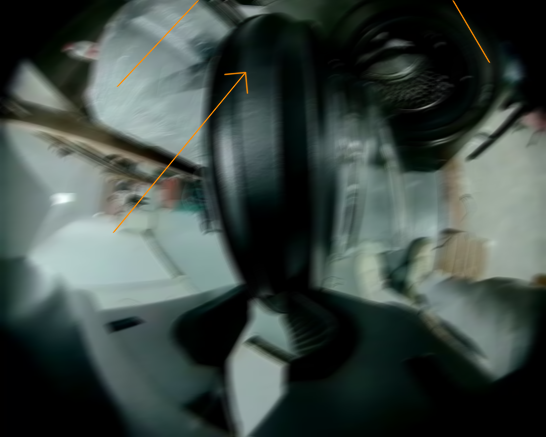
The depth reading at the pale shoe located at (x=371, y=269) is 18.5 inches.
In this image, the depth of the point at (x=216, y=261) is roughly 41.8 inches.
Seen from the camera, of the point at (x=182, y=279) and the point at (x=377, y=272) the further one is the point at (x=182, y=279).
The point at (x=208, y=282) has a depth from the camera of 42.9 inches.
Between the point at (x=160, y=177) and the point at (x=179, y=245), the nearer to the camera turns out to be the point at (x=160, y=177).
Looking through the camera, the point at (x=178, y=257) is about 56.5 inches away.
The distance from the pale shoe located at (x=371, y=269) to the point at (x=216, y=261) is 44.0 inches.
